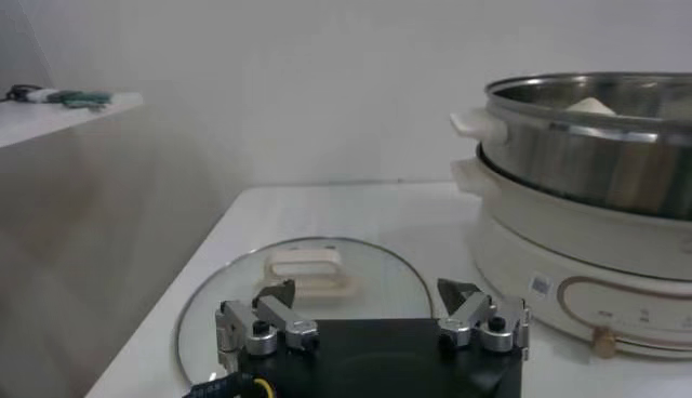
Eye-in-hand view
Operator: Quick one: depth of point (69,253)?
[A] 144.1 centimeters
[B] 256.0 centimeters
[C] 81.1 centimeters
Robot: C
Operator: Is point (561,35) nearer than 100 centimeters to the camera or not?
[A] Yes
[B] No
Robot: A
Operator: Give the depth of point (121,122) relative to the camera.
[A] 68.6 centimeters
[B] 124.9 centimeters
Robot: A
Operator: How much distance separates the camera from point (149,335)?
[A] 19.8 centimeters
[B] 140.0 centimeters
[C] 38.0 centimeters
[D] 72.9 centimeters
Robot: C
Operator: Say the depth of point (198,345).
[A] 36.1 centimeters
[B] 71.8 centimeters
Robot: A
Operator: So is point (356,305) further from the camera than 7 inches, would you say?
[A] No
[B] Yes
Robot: B
